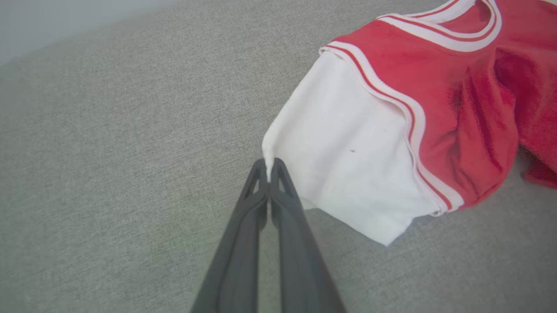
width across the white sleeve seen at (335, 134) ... 11.9 cm
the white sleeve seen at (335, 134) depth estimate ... 14.9 cm
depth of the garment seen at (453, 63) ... 18.3 cm
